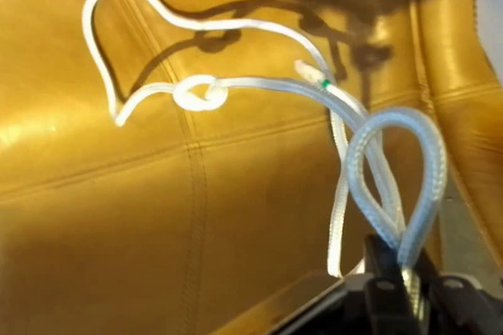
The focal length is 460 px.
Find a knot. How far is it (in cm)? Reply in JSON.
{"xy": [189, 101], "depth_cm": 39.7}
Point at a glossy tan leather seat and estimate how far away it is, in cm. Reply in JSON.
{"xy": [158, 214], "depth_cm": 40.2}
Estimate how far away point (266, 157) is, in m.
0.400
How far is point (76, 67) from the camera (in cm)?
37.6
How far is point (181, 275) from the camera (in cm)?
36.6
